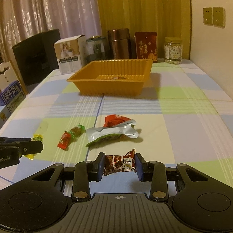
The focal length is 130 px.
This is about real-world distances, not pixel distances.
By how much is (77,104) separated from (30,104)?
0.764ft

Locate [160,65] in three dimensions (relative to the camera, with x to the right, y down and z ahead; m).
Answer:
(0.217, -0.259, 0.617)

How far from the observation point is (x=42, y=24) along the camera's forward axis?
118.6cm

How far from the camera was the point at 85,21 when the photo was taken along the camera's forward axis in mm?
1243

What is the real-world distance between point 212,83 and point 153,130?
1.270 ft

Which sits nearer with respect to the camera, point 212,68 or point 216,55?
point 216,55

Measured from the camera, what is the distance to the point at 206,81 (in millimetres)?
459

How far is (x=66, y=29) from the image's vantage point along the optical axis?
1296 millimetres

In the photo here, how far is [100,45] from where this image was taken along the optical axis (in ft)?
1.963

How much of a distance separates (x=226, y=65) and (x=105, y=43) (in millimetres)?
560

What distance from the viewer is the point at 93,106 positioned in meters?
0.402

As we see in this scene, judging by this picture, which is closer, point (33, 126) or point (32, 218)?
point (32, 218)

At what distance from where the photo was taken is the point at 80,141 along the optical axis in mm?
299

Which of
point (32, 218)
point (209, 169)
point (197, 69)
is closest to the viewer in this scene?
point (32, 218)

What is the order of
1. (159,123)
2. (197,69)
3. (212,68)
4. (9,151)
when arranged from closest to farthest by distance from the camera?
1. (9,151)
2. (159,123)
3. (212,68)
4. (197,69)

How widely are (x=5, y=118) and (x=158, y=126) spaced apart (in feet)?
3.112

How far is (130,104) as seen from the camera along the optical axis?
0.385 metres

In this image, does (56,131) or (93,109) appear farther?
(93,109)

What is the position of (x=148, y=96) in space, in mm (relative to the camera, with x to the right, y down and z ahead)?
(99, -64, 409)

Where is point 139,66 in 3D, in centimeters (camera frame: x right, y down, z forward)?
(9.2, -20.5, 51.6)

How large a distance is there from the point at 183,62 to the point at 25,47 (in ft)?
3.495

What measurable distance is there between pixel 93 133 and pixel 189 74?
0.504 metres

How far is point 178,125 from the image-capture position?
297 millimetres
